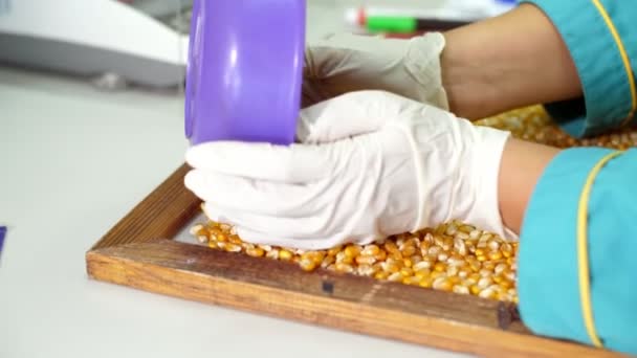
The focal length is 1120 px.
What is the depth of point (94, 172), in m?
0.787
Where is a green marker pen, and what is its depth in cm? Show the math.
Pixel: (399, 22)
Edges: (346, 18), (469, 22)
Apparent size = √((469 - 346)² + (22 - 18)²) = 123 px
Real size ≈ 11.6 cm
Depth = focal length × real size / apparent size = 1120 × 11.6 / 123 = 105.6 cm
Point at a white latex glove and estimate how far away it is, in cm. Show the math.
Pixel: (355, 176)
Edges: (192, 188), (500, 157)
Apparent size = √((500 - 192)² + (188 - 157)²) = 310 px
Real size ≈ 18.1 cm
Depth = focal length × real size / apparent size = 1120 × 18.1 / 310 = 65.4 cm
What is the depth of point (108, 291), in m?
0.656
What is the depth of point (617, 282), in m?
0.580
